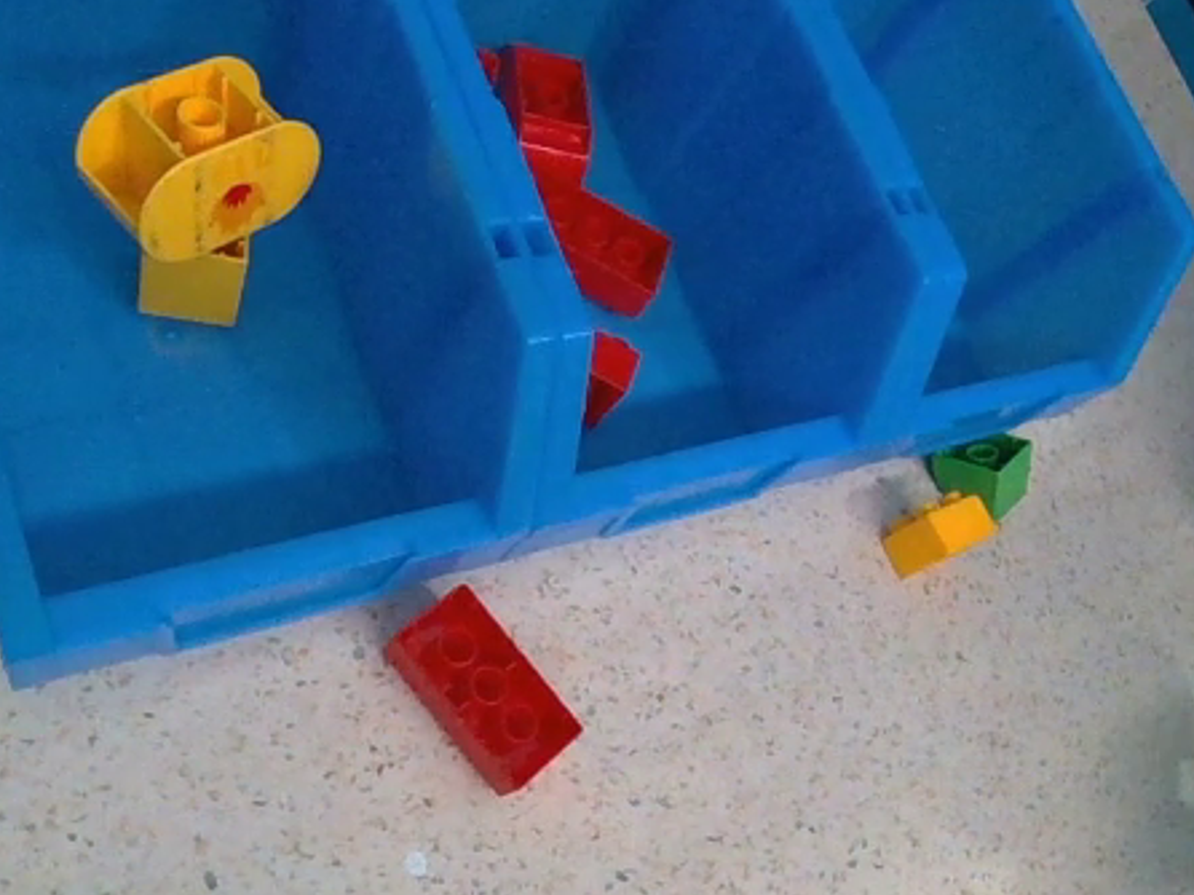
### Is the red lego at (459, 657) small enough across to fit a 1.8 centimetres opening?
no

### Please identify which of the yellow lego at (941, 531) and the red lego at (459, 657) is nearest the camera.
the red lego

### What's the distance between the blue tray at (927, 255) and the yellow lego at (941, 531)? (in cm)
roughly 12.4 centimetres

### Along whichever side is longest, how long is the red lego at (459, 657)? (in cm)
roughly 6.2 centimetres

